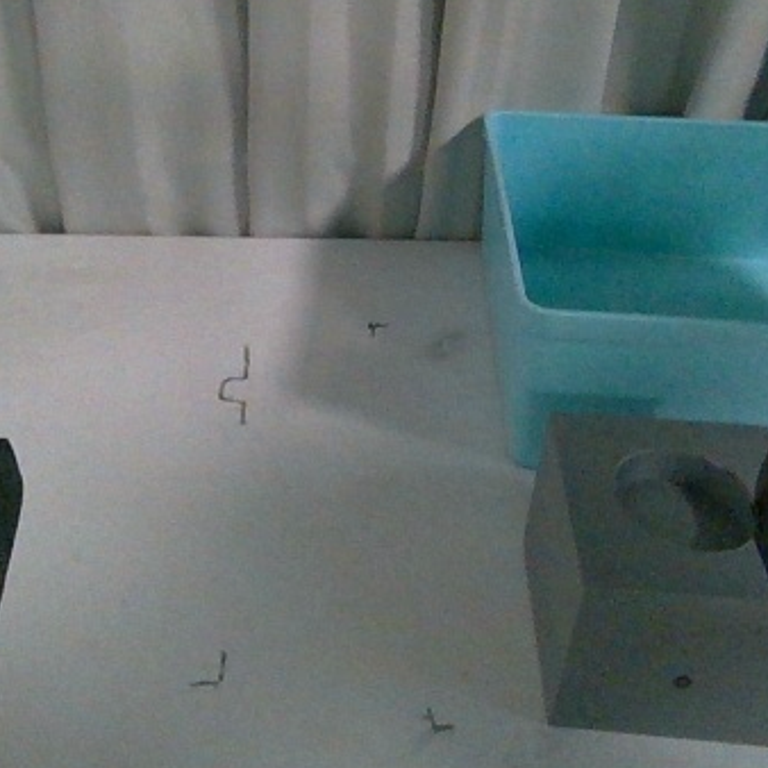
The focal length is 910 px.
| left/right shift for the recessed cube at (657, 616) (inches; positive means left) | -5 |
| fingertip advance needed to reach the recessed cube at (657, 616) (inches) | 5 |
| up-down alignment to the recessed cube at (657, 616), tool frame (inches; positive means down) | 7 |
